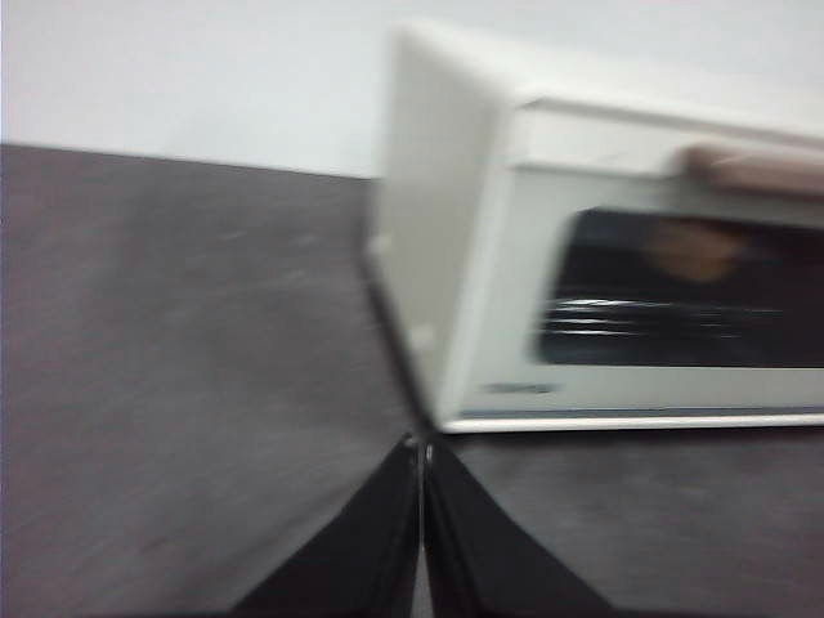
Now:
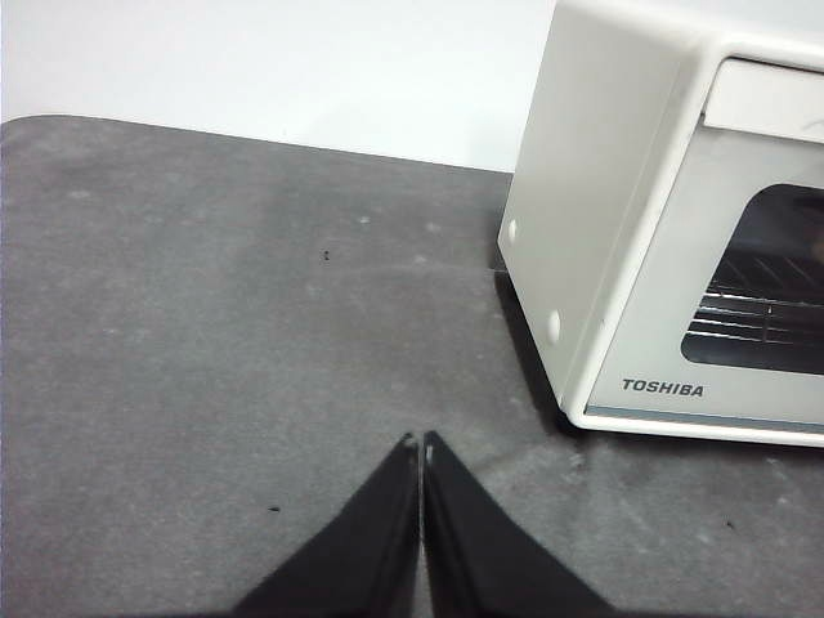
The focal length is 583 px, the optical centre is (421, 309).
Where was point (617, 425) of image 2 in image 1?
[484, 426]
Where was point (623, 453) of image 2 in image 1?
[493, 451]
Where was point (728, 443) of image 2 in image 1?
[584, 429]
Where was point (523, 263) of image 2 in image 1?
[395, 276]
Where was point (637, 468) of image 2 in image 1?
[506, 463]
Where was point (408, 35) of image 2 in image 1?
[271, 44]
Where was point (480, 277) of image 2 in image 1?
[357, 288]
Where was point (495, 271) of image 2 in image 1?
[370, 281]
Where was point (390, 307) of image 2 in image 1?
[267, 326]
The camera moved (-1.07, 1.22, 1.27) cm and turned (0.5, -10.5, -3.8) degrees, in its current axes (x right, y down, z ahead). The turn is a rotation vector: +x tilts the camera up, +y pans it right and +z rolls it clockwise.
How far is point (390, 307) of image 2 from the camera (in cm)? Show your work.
Match in image 1: (267, 326)
Lens distortion: small
With the camera's turn undone = (267, 326) rotated by (-0.5, 10.5, 3.8) degrees = (376, 324)
Disparity in y = 324 - 307 = 17 px
Pixels from centre = 324 - 309 = 15 px
Depth = (focal length * move down - pixels from centre * move ahead) / disparity = (583 * 1.22 - 15 * 1.27) / 17 = (711.26 - 19.05) / 17 = 692.21 / 17 = 40.7 cm
